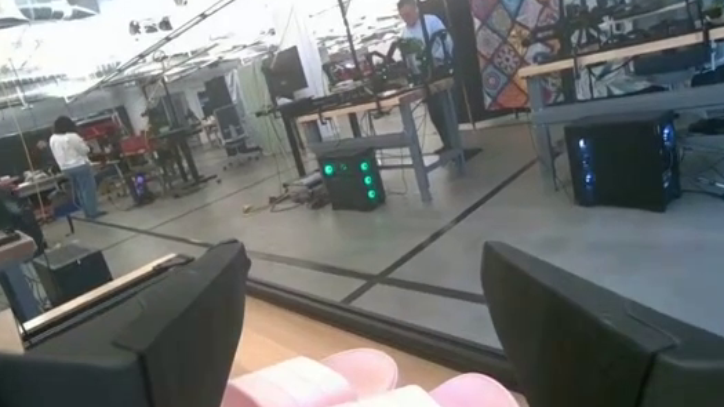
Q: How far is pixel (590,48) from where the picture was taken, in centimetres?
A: about 284.8 cm
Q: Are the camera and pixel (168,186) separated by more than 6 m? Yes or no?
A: no
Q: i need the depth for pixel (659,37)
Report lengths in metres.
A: about 2.585 m
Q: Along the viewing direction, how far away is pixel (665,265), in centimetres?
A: about 203.2 cm
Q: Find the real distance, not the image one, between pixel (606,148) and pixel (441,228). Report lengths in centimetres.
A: about 103.9 cm
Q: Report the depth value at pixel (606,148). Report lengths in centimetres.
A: about 264.4 cm
